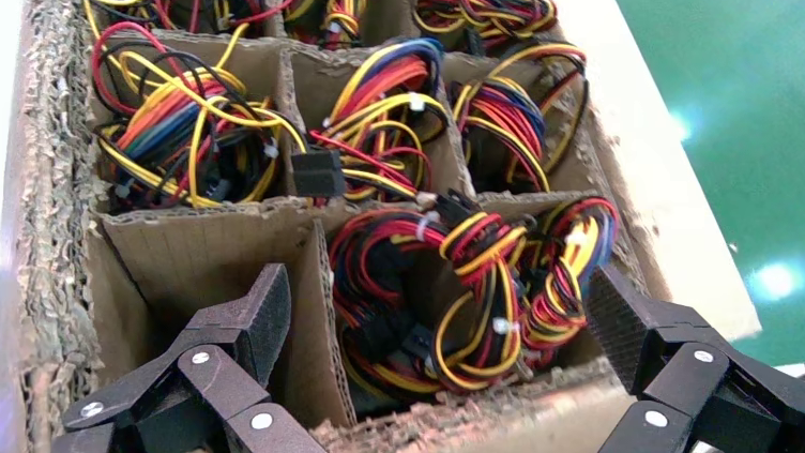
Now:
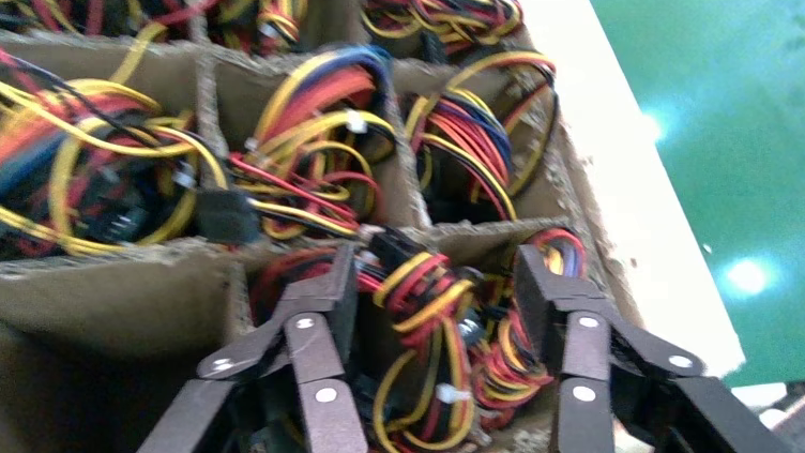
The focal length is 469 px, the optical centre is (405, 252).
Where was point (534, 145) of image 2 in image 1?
[565, 128]
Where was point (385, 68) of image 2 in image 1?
[439, 57]
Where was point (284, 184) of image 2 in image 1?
[356, 153]
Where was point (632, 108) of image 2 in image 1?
[657, 103]
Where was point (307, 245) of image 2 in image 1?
[375, 206]
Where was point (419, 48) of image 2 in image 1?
[460, 43]
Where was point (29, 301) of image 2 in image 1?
[151, 246]
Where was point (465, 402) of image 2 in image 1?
[515, 334]
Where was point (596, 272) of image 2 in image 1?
[622, 239]
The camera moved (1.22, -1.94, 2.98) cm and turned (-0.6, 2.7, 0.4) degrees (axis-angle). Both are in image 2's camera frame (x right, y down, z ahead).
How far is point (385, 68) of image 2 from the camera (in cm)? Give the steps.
In image 1: (439, 57)
Lens distortion: small
Without the rotation = (439, 57) rotated by (0.6, -2.7, -0.4) degrees = (416, 52)
Parallax in x = 416 − 385 = 31 px
Pixels from centre = 416 − 405 = 11 px
Depth = (focal length × move right − pixels from centre × move ahead) / parallax = (469 × 1.22 − 11 × 2.98) / 31 = (572.18 − 32.78) / 31 = 539.4 / 31 = 17.4 cm
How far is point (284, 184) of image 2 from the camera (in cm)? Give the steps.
In image 1: (356, 153)
Lens distortion: small
Without the rotation = (356, 153) rotated by (0.6, -2.7, -0.4) degrees = (333, 148)
Parallax in x = 333 − 284 = 49 px
Pixels from centre = 333 − 405 = -72 px
Depth = (focal length × move right − pixels from centre × move ahead) / parallax = (469 × 1.22 − (-72) × 2.98) / 49 = (572.18 − (-214.56)) / 49 = 786.74 / 49 = 16.1 cm
